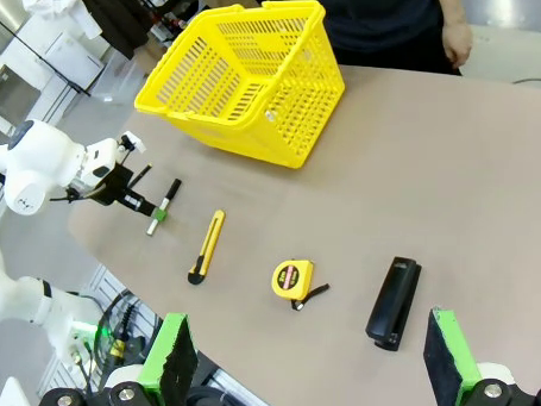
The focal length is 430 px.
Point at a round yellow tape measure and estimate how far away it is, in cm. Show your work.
Pixel: (293, 276)
Opposite edges: (278, 295), (313, 270)
Span in pixels = √((313 − 278)² + (295 − 270)²) = 43 px
Real span ≈ 6.4 cm
Depth = focal length × real span / span in pixels = 430 × 6.4 / 43 = 64.0 cm
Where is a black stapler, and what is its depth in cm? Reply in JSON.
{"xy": [384, 328], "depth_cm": 50.0}
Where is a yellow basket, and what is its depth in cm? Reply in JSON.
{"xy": [224, 64], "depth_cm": 91.2}
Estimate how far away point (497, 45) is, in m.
1.794
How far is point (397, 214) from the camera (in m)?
0.623
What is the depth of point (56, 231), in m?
2.912
